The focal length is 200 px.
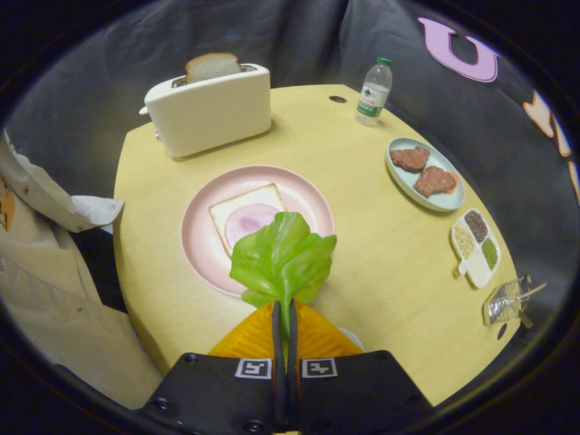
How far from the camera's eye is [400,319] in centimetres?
23.5

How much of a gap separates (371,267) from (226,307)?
0.213m

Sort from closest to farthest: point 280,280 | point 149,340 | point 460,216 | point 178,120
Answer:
1. point 280,280
2. point 149,340
3. point 178,120
4. point 460,216

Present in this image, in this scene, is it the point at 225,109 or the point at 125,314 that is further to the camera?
the point at 225,109

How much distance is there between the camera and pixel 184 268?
0.255m

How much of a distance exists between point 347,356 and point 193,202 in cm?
28.5

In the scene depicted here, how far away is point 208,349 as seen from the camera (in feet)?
0.655

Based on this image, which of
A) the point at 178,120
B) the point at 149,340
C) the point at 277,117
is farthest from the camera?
the point at 277,117

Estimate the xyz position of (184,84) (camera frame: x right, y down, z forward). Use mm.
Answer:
(-168, -249, 226)

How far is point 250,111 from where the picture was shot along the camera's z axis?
0.322 metres

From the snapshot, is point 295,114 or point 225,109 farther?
point 295,114

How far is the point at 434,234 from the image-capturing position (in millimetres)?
302

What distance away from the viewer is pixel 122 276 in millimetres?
235

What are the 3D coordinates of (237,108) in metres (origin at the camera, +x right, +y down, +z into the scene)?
(-0.089, -0.219, 0.302)

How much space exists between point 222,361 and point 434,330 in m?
0.336

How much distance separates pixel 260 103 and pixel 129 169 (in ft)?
1.084

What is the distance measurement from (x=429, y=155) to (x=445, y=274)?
1.013 feet

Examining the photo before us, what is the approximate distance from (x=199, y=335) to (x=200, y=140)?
0.366 meters

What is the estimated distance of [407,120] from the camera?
55.8cm

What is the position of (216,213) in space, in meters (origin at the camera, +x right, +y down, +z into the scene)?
(-0.100, -0.007, 0.266)

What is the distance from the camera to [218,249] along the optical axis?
10.35 inches

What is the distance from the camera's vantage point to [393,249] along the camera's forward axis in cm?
29.0
